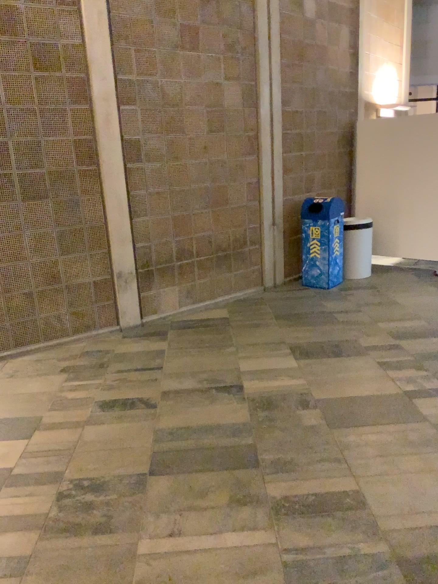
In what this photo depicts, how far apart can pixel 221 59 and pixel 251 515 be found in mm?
4335

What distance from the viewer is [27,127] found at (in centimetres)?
398

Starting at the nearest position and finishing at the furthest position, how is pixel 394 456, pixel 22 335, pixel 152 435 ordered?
pixel 394 456
pixel 152 435
pixel 22 335

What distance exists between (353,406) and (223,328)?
5.79 ft

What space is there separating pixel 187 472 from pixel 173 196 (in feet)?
9.86

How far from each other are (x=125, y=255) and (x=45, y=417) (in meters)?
1.84

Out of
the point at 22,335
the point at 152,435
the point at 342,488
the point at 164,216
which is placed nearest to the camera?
the point at 342,488

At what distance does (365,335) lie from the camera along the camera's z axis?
424 centimetres

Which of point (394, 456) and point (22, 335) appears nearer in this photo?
point (394, 456)

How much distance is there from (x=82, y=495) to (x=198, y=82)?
3.93 m

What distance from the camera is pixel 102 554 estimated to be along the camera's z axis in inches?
80.8

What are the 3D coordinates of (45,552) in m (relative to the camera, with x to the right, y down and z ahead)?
(-0.74, 1.15, 2.09)

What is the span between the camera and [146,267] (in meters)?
4.83

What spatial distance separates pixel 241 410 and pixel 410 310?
8.06ft

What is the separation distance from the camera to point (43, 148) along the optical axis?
4066mm

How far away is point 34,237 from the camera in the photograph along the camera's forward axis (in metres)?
4.17

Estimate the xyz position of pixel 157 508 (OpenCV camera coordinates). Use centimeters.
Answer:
(-29, 106, 230)

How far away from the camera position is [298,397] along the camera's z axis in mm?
3252

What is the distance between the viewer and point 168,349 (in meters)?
4.22

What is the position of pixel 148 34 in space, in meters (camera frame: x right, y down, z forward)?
(-0.63, -2.28, 4.39)

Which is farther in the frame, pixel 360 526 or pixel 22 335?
pixel 22 335

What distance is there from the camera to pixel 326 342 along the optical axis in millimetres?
4148

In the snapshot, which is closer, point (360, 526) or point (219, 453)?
point (360, 526)
